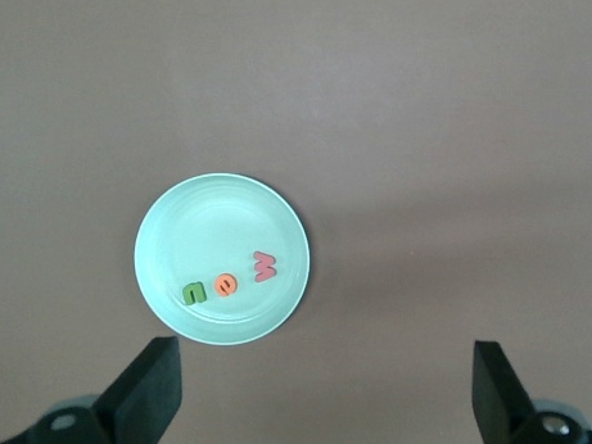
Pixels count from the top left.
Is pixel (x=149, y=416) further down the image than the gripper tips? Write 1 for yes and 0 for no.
1

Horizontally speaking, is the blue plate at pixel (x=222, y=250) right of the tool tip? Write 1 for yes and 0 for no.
0

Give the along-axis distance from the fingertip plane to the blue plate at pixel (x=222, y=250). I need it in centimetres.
41.5 centimetres

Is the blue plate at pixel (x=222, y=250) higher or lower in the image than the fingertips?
higher

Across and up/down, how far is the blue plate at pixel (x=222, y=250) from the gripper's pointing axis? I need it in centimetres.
15.1 centimetres to the left, 8.4 centimetres down

